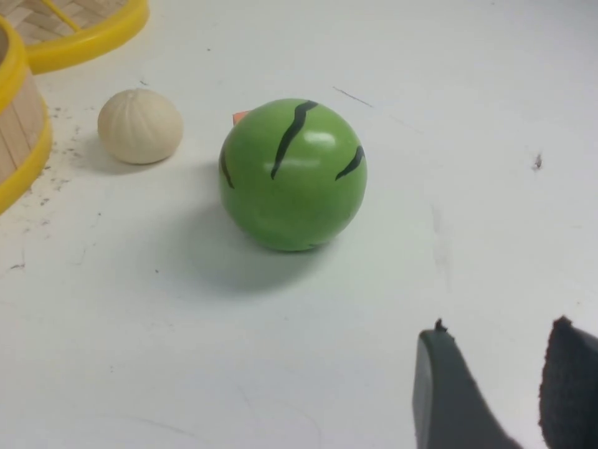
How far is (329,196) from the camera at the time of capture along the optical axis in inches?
10.39

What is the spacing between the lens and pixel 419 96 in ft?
1.379

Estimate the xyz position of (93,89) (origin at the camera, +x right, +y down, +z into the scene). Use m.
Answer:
(-0.160, -0.105, 0.438)

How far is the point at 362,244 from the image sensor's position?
308 mm

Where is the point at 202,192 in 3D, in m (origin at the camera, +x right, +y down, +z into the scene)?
(-0.059, -0.020, 0.343)

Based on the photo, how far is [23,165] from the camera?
0.341m

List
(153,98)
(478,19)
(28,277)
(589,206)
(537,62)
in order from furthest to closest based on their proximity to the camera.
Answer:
(478,19)
(537,62)
(153,98)
(589,206)
(28,277)

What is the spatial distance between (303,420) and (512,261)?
0.141 metres

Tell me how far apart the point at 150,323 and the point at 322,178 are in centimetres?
10.8

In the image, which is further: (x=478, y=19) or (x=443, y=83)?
(x=478, y=19)

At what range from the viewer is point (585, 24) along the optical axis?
50.1 centimetres

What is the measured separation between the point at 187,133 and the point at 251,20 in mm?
186

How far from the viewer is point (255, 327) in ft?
0.876

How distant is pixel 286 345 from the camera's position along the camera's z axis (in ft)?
0.852

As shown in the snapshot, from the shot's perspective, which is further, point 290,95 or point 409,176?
point 290,95

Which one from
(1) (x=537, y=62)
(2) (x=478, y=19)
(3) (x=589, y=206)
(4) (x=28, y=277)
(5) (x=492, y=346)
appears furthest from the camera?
(2) (x=478, y=19)

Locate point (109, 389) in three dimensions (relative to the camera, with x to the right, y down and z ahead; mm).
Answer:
(-82, 72, 242)

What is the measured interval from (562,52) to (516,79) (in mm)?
62

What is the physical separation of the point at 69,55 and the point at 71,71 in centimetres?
1.2

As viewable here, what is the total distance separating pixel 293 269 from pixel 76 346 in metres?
0.112

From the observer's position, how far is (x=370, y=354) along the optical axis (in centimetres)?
25.6

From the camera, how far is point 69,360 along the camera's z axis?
0.832 ft

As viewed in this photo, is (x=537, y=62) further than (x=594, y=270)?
Yes
